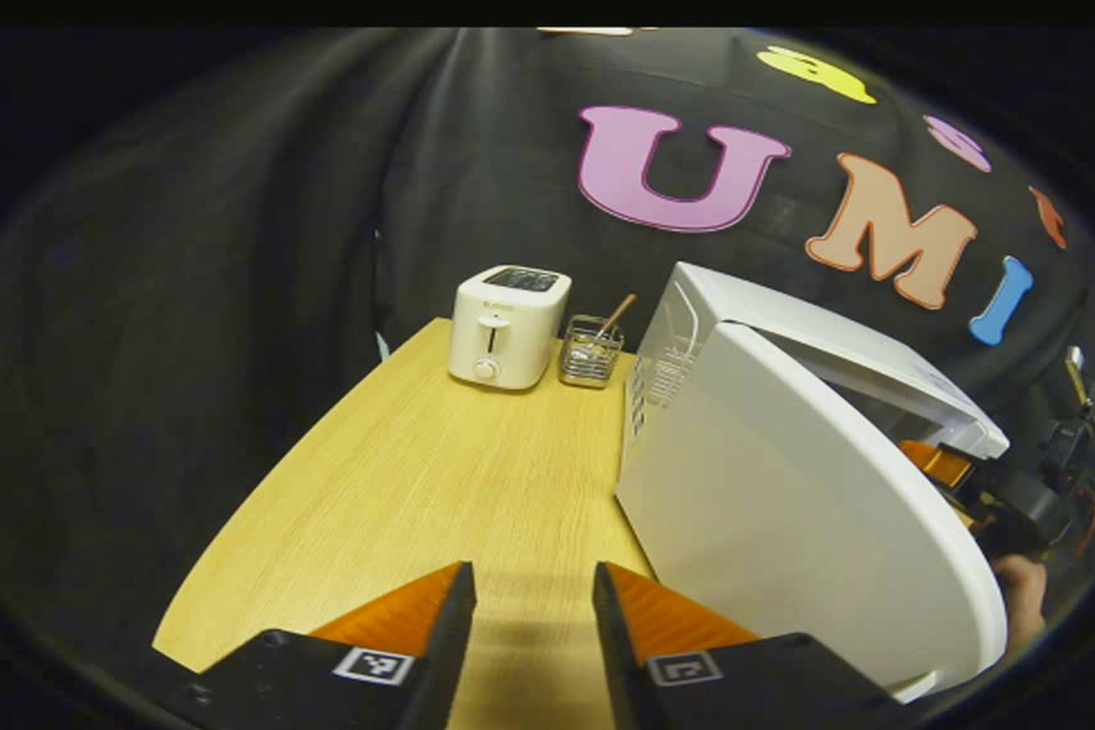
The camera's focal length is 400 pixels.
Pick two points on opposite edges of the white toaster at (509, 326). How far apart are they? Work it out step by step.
True span ≈ 12.7 cm
Endpoints: (454, 314), (555, 336)
Span in the image = √((555 − 454)² + (336 − 314)²) = 103 px
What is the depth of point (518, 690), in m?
0.22
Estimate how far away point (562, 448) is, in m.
0.45
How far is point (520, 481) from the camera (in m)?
0.39
